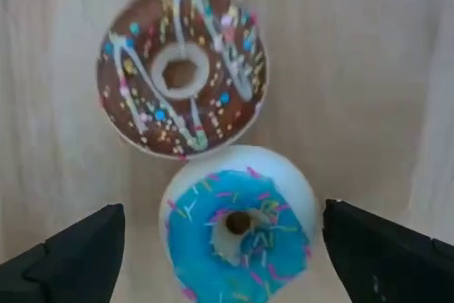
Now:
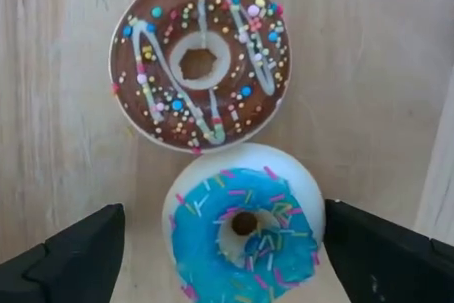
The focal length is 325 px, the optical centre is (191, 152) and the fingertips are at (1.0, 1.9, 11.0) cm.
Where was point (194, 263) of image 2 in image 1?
[191, 265]
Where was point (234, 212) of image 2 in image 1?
[224, 213]
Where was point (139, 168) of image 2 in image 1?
[133, 175]
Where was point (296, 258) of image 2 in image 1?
[288, 253]
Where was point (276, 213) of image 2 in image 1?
[265, 210]
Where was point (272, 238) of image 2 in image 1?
[264, 235]
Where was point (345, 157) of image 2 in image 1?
[330, 154]
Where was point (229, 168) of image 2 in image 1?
[215, 171]
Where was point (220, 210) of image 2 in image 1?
[210, 212]
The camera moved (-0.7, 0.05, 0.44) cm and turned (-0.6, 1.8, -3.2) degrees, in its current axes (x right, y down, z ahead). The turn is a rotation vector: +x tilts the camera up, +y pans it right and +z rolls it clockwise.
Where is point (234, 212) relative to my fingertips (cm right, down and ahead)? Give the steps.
In image 1: (224, 213)
Lens distortion: small
Without the rotation = (224, 213) rotated by (0.6, -1.8, 3.2) degrees = (210, 211)
Parallax in x = 210 - 234 = -24 px
Pixels from centre = 210 - 191 = 19 px
Depth = (focal length · move right - pixels from centre · move ahead) / parallax = (325 · (-0.7) - 19 · 0.44) / (-24) = (-227.5 - 8.36) / (-24) = -235.86 / (-24) = 9.8 cm
Right of the camera = (x - centre x) · depth / focal length = (234 - 191) · 9.8 / 325 = 1.3 cm
Down from the camera = (y - centre y) · depth / focal length = (212 - 152) · 9.8 / 325 = 1.8 cm
Offset = (right, down, depth) - fingertips = (1.3, 1.8, 9.8) - (1.0, 1.9, 11.0) = (0.3, -0.1, -1.2) cm
Would closing now pinch that exact spot? yes
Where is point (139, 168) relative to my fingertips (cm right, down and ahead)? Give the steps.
In image 1: (133, 175)
Lens distortion: small
Without the rotation = (133, 175) rotated by (0.6, -1.8, 3.2) degrees = (121, 168)
Parallax in x = 121 - 139 = -18 px
Pixels from centre = 121 - 191 = -70 px
Depth = (focal length · move right - pixels from centre · move ahead) / parallax = (325 · (-0.7) - (-70) · 0.44) / (-18) = (-227.5 - (-30.8)) / (-18) = -196.7 / (-18) = 10.9 cm
Right of the camera = (x - centre x) · depth / focal length = (139 - 191) · 10.9 / 325 = -1.7 cm
Down from the camera = (y - centre y) · depth / focal length = (168 - 152) · 10.9 / 325 = 0.5 cm
Offset = (right, down, depth) - fingertips = (-1.7, 0.5, 10.9) - (1.0, 1.9, 11.0) = (-2.7, -1.4, -0.1) cm
Would closing now pinch that exact spot? maybe
